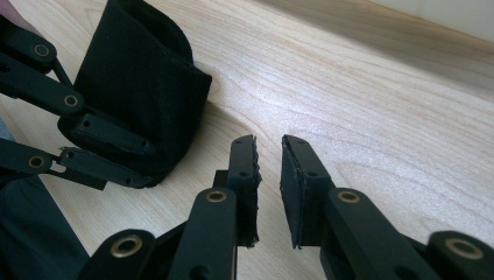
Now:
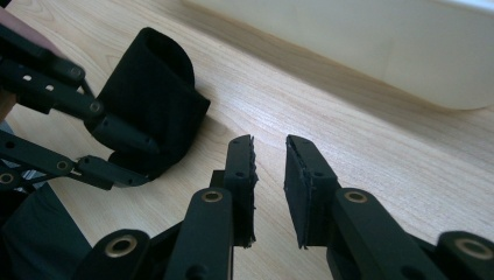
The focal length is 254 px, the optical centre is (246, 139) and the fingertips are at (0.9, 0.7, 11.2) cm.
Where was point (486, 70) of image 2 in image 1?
out of view
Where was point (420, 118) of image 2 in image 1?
[468, 63]
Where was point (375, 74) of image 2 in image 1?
[409, 8]
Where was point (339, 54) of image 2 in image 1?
out of view
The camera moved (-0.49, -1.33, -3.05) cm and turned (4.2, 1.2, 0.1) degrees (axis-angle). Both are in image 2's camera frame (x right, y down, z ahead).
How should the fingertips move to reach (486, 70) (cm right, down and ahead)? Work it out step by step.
Same point in image 1: out of view, so can't triangulate
Estimated depth ~ 10.3 cm
Right of the camera = (x - centre x) * depth / focal length = (486 - 246) * 10.3 / 254 = 9.7 cm
Down from the camera = (y - centre y) * depth / focal length = (70 - 139) * 10.3 / 254 = -2.8 cm
From the fingertips = (right, down, depth) - fingertips = (9.7, -2.8, 10.3) - (0.9, 0.7, 11.2) = (8.8, -3.5, -0.9) cm
If I closed now, would that point be between the fingertips? no
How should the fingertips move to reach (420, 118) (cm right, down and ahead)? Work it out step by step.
Same point in image 1: (468, 63)
Lens distortion: small
Without the rotation = (468, 63) rotated by (-4.2, -1.2, -0.1) degrees = (455, 84)
Disparity in x = 455 - 420 = 35 px
Pixels from centre = 455 - 246 = 209 px
Depth = (focal length * move right - pixels from centre * move ahead) / disparity = (254 * (-0.49) - 209 * (-3.05)) / 35 = (-124.46 - (-637.45)) / 35 = 512.99 / 35 = 14.7 cm
Right of the camera = (x - centre x) * depth / focal length = (420 - 246) * 14.7 / 254 = 10.1 cm
Down from the camera = (y - centre y) * depth / focal length = (118 - 139) * 14.7 / 254 = -1.2 cm
From the fingertips = (right, down, depth) - fingertips = (10.1, -1.2, 14.7) - (0.9, 0.7, 11.2) = (9.2, -1.9, 3.5) cm
If I closed now, would that point be between the fingertips? no
